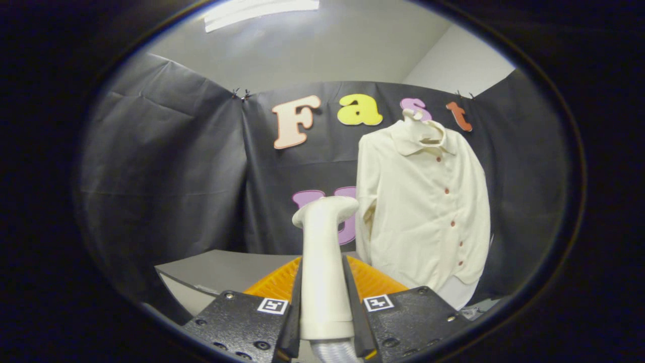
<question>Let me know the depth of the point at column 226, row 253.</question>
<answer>462 mm</answer>
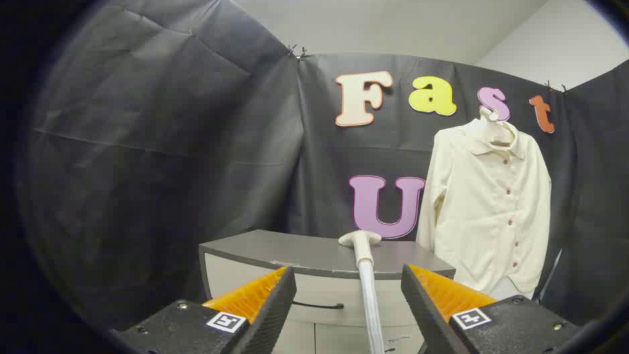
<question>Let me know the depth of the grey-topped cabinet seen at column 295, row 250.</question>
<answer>479 mm</answer>
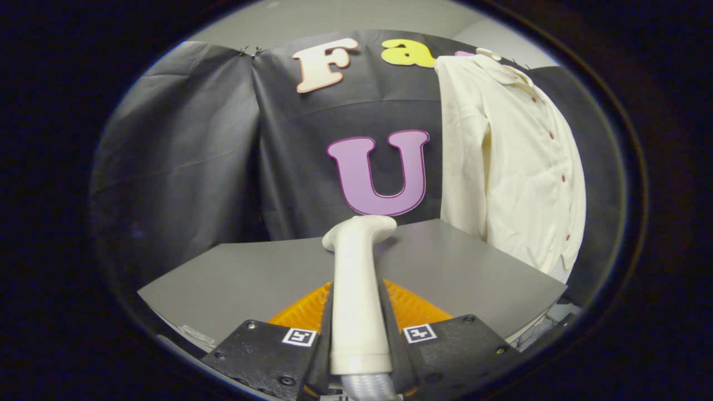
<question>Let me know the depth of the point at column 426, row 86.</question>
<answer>482 mm</answer>
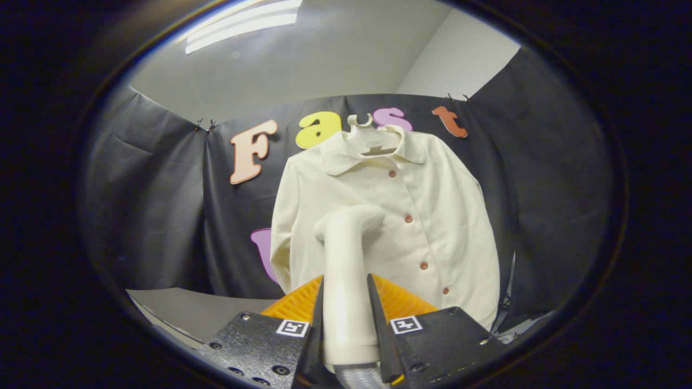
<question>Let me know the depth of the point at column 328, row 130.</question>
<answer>768 mm</answer>
